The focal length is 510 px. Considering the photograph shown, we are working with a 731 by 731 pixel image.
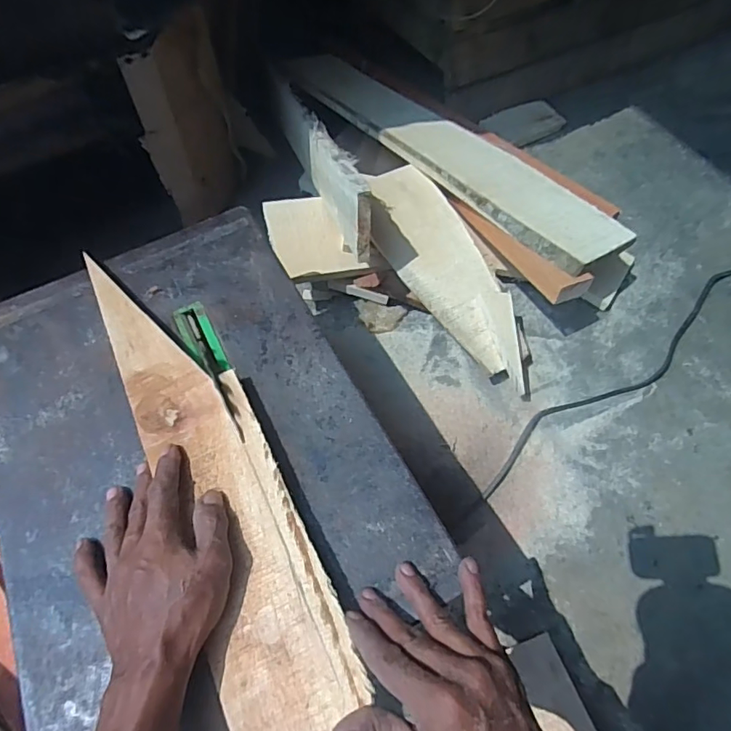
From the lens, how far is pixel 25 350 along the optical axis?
53.8cm

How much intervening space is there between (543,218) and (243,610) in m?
0.630

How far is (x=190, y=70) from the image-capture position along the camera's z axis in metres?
0.775

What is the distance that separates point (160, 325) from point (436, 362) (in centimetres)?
40.1

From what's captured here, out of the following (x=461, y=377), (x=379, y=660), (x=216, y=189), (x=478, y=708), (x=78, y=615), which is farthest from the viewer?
(x=216, y=189)

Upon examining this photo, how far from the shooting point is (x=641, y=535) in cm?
61.7

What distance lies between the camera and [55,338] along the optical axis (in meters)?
0.545

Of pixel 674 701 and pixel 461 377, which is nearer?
pixel 674 701

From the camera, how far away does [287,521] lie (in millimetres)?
401

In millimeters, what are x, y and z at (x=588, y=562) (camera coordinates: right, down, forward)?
(272, 240, 607)

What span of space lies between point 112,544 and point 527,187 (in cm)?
71.8

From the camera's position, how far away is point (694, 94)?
1041 millimetres

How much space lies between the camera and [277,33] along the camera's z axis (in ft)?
3.853

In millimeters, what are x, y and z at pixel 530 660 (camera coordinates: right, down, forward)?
(183, 325, 549)

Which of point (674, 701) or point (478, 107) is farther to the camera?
point (478, 107)

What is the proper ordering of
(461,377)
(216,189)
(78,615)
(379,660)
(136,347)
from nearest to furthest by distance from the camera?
(379,660) → (78,615) → (136,347) → (461,377) → (216,189)

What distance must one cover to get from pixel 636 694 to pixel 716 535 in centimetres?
21.4

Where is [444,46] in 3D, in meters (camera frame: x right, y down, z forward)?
(0.143, -0.576, 0.932)

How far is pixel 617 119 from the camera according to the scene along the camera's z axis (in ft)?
3.346

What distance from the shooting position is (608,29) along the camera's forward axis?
1.048 m

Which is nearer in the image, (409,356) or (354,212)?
(354,212)

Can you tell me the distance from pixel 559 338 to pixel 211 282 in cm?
51.2

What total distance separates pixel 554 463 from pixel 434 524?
0.325 m
